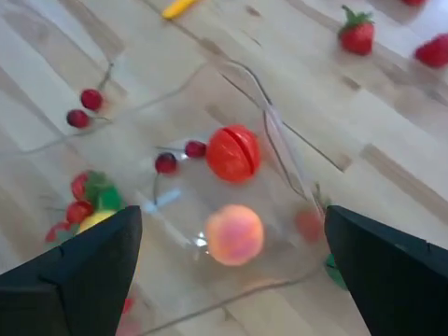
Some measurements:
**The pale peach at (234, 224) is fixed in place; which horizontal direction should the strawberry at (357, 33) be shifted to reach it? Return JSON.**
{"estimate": "left"}

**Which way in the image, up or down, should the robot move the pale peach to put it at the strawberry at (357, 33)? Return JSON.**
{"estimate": "up"}

